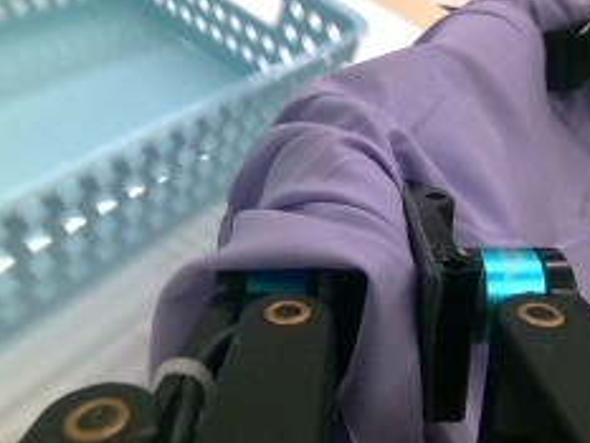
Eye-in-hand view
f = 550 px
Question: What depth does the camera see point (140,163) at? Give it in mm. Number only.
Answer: 227

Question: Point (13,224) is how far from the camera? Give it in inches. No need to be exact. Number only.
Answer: 7

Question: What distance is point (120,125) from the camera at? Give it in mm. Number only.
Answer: 346

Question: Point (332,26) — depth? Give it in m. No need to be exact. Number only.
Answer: 0.34

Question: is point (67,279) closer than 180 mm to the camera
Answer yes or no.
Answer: No

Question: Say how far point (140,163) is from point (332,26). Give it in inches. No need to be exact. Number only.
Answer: 7

